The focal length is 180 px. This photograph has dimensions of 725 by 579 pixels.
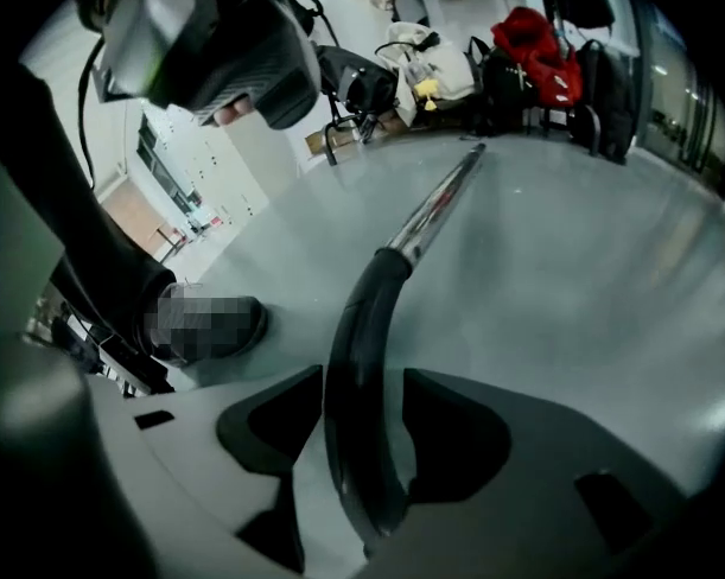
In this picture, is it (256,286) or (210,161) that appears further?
(210,161)

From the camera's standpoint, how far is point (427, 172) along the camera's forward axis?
377 mm

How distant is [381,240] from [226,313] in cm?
26.2

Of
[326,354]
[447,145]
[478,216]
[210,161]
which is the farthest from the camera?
[210,161]

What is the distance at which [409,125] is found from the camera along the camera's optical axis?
1.891ft

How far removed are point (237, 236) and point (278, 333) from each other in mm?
508

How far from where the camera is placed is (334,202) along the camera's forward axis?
41.9 cm

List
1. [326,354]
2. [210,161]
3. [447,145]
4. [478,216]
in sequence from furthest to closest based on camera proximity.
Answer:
1. [210,161]
2. [447,145]
3. [478,216]
4. [326,354]

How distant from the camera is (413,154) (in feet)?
1.583

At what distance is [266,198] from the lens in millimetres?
1004

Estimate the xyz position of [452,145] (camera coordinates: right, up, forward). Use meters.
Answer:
(0.306, 0.480, 0.464)

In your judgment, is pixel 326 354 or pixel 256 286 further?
pixel 256 286

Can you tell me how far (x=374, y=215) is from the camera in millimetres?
327

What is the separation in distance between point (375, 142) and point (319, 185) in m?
0.470

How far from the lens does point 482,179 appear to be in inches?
11.64

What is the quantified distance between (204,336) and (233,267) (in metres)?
0.261

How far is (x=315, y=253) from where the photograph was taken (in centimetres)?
31.4

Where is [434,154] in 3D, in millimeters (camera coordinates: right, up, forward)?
(221, 404, 441)

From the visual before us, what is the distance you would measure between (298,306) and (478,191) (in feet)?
1.230

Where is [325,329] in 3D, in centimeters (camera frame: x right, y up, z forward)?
(-4.5, -4.9, 21.5)

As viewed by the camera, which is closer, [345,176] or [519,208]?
[519,208]

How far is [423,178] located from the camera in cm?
36.3

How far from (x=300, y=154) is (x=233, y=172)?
1.593ft
